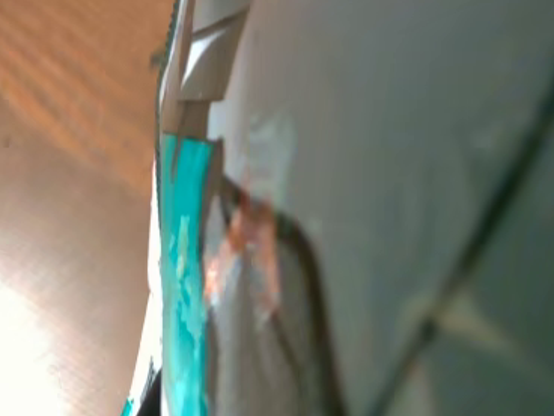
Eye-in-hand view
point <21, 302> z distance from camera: 11 inches.
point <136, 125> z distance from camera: 12 inches.
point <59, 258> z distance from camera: 12 inches.
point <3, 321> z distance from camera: 11 inches.
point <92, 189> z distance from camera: 12 inches.
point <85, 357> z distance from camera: 12 inches.
